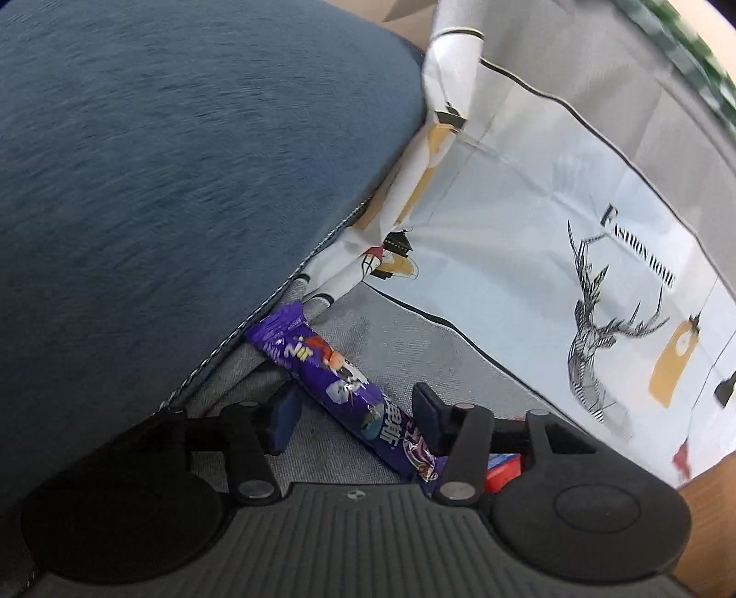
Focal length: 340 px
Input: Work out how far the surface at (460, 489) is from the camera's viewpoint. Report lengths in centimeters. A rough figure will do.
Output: That's 6 centimeters.
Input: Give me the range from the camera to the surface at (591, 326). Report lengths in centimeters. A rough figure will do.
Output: Looks like 31 centimeters.
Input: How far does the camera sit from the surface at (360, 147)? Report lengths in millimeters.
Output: The surface at (360, 147) sits about 156 millimeters away.
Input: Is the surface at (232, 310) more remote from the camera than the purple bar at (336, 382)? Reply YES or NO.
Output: NO
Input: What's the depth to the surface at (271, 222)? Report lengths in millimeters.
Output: The surface at (271, 222) sits about 112 millimeters away.
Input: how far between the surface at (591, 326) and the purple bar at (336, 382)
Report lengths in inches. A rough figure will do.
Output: Just about 12 inches.
